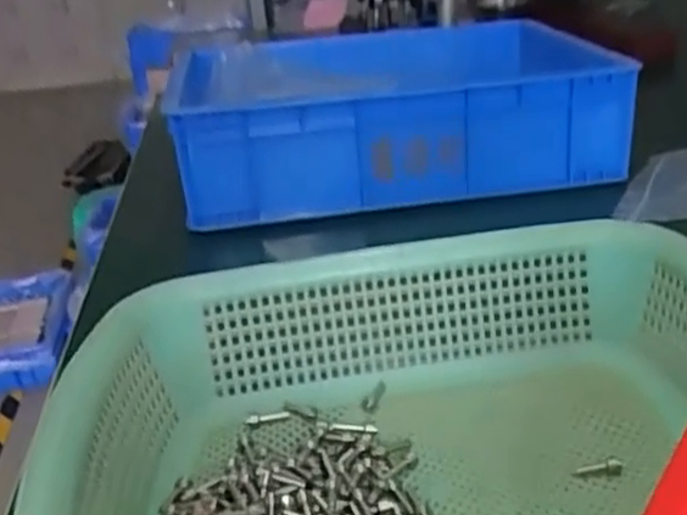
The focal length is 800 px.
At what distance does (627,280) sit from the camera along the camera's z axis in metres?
0.417

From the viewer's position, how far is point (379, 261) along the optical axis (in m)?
0.422

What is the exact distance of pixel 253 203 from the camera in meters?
0.651

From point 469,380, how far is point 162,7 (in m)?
2.326

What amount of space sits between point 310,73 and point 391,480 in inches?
18.65

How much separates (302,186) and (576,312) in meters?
0.285

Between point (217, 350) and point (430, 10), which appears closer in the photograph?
point (217, 350)

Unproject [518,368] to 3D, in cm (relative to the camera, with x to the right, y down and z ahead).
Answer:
(9.6, 6.1, 43.6)

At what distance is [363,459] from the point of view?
0.382m

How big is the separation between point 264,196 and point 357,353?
9.70 inches

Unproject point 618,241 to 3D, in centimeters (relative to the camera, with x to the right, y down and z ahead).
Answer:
(14.4, -0.8, 41.3)

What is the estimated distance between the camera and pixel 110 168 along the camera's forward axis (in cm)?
214.0

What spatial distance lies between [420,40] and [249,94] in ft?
0.671

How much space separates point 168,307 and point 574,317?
0.217 metres

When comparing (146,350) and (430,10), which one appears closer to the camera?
(146,350)

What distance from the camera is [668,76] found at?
1061mm

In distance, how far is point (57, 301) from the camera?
1708 millimetres

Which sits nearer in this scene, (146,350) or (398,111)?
(146,350)

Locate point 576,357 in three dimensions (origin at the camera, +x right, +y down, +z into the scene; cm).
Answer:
(13.1, 5.6, 44.3)

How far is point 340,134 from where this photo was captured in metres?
0.635

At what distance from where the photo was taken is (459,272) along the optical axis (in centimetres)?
42.7

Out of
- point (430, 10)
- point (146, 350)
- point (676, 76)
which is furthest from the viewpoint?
point (430, 10)

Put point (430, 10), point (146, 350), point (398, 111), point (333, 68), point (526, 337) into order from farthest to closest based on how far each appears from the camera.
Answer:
1. point (430, 10)
2. point (333, 68)
3. point (398, 111)
4. point (526, 337)
5. point (146, 350)
